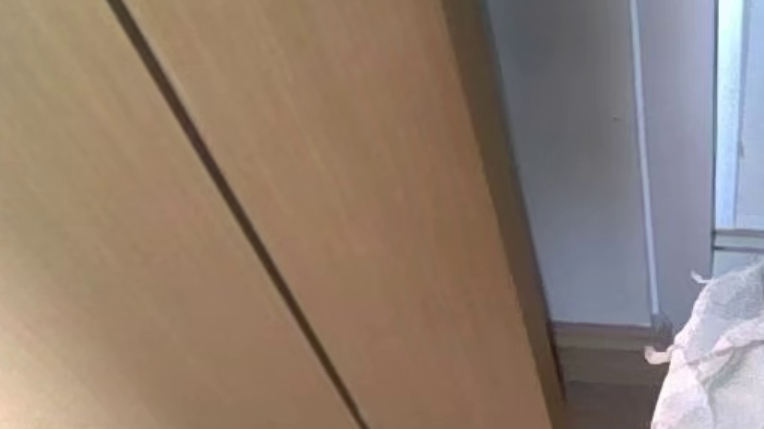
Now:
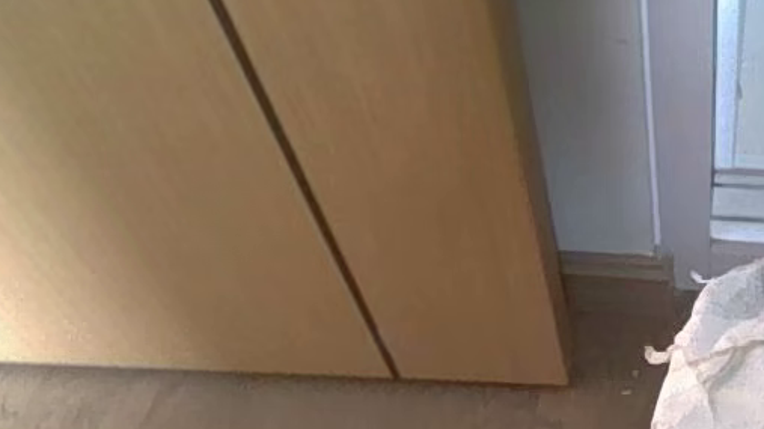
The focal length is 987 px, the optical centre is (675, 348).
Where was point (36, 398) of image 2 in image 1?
out of view
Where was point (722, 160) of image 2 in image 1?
[723, 220]
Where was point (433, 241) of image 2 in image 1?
[414, 328]
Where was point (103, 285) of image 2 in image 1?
[68, 368]
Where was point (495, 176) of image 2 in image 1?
[478, 267]
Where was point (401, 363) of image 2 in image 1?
out of view
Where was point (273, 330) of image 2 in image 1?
[249, 410]
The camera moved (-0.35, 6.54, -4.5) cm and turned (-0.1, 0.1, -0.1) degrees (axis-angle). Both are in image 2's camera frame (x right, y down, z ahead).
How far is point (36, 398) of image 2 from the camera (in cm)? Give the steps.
In image 1: out of view, so can't triangulate
Depth ≈ 91.9 cm
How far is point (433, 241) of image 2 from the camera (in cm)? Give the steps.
In image 1: (414, 328)
Lens distortion: small
Without the rotation = (414, 328) rotated by (0.1, -0.1, 0.1) degrees = (412, 326)
Shift in y = 326 − 241 = 85 px
Pixels from centre = 326 − 348 = -22 px
Depth = (focal length × move down − pixels from centre × move ahead) ÷ shift = (987 × 6.54 − (-22) × (-4.5)) ÷ 85 = (6454.98 − 99) ÷ 85 = 6355.98 ÷ 85 = 74.8 cm
